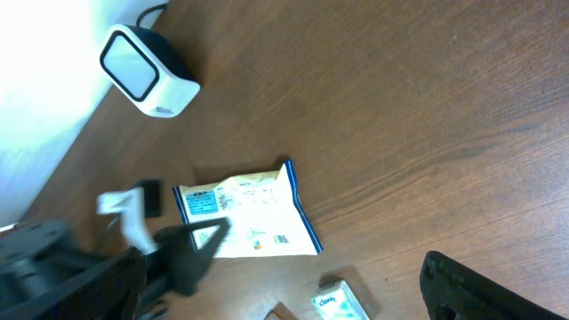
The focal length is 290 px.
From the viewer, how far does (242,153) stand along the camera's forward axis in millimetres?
444

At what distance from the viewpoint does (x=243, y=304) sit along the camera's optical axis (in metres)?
0.501

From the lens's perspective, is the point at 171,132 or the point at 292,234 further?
the point at 171,132

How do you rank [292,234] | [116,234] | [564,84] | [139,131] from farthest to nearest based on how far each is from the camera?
[116,234] > [139,131] > [292,234] > [564,84]

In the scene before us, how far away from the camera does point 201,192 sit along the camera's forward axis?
0.471 m

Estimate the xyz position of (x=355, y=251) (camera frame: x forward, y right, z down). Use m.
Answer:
(0.387, 0.098, 0.124)

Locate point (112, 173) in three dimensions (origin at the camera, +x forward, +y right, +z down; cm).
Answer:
(61.0, -36.0, 3.2)

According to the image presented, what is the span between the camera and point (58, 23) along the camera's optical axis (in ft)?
1.310

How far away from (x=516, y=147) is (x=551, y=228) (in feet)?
0.290

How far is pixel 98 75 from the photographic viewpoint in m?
0.522

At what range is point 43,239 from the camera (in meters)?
0.231

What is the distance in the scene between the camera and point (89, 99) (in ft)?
1.849

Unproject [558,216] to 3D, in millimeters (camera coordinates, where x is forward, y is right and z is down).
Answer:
(281, 272, 57)

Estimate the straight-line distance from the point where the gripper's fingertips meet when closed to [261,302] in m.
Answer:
0.439

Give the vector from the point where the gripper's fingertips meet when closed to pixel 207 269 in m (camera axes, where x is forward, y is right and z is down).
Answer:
(0.232, -0.084, 0.091)

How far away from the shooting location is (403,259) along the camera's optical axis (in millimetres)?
359

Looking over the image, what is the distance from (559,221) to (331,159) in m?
0.238

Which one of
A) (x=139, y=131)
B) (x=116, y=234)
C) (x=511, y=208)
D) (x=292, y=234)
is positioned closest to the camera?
(x=511, y=208)

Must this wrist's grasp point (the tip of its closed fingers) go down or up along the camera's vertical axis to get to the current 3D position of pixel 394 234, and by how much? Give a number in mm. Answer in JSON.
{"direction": "down", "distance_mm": 59}

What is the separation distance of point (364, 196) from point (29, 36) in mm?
504

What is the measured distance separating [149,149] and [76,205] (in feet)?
1.080

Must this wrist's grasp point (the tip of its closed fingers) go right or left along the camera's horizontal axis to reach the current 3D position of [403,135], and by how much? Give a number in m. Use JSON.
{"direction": "right", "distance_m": 0.141}

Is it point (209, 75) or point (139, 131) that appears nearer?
point (209, 75)

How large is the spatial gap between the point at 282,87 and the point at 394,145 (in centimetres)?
16.4

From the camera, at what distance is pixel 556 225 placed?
0.929 feet

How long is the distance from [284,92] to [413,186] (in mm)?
203

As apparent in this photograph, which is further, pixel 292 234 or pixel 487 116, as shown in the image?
pixel 292 234
